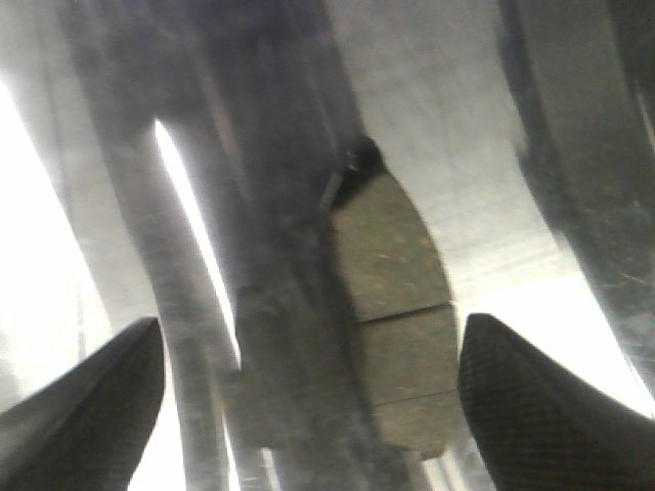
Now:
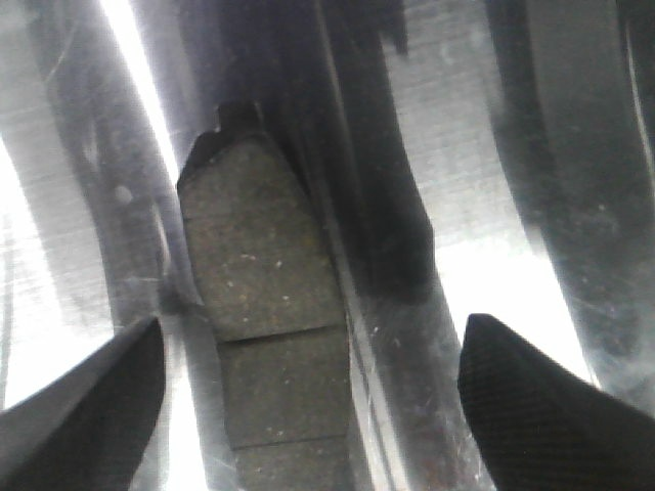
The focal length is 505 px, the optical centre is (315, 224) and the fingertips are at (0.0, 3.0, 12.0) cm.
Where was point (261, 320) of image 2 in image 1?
[392, 302]
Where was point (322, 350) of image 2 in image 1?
[437, 323]
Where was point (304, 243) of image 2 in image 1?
[421, 243]
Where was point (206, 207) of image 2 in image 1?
[351, 222]
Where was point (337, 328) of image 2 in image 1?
[447, 306]
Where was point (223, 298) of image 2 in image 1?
[364, 287]
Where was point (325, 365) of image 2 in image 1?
[440, 334]
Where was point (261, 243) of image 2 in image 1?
[390, 245]
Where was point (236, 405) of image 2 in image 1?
[375, 370]
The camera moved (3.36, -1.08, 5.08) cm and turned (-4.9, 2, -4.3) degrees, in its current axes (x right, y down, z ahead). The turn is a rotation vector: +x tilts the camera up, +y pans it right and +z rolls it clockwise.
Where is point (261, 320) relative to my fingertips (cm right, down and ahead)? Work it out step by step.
Match in image 1: (392, 302)
Lens distortion: small
Without the rotation = (392, 302) rotated by (4.9, -2, 4.3) degrees = (369, 263)
Shift in x = 369 - 261 = 108 px
Pixels from centre = 369 - 315 = 54 px
Depth = (focal length * move right - pixels from centre * move ahead) / shift = (505 * 3.36 - 54 * 5.08) / 108 = (1696.8 - 274.32) / 108 = 1422.48 / 108 = 13.2 cm
Right of the camera = (x - centre x) * depth / focal length = (261 - 315) * 13.2 / 505 = -1.4 cm
Down from the camera = (y - centre y) * depth / focal length = (320 - 224) * 13.2 / 505 = 2.5 cm
From the fingertips = (right, down, depth) - fingertips = (-1.4, 2.5, 13.2) - (0.0, 3.0, 12.0) = (-1.4, -0.5, 1.2) cm
Would closing now pinch that exact spot? maybe
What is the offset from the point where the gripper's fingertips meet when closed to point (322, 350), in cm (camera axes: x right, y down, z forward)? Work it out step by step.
Match in image 1: (437, 323)
Lens distortion: small
Without the rotation = (437, 323) rotated by (4.9, -2, 4.3) degrees = (411, 286)
Shift in x = 411 - 322 = 89 px
Pixels from centre = 411 - 315 = 96 px
Depth = (focal length * move right - pixels from centre * move ahead) / shift = (505 * 3.36 - 96 * 5.08) / 89 = (1696.8 - 487.68) / 89 = 1209.12 / 89 = 13.6 cm
Right of the camera = (x - centre x) * depth / focal length = (322 - 315) * 13.6 / 505 = 0.2 cm
Down from the camera = (y - centre y) * depth / focal length = (350 - 224) * 13.6 / 505 = 3.4 cm
From the fingertips = (right, down, depth) - fingertips = (0.2, 3.4, 13.6) - (0.0, 3.0, 12.0) = (0.2, 0.4, 1.6) cm
Would closing now pinch that exact spot? maybe
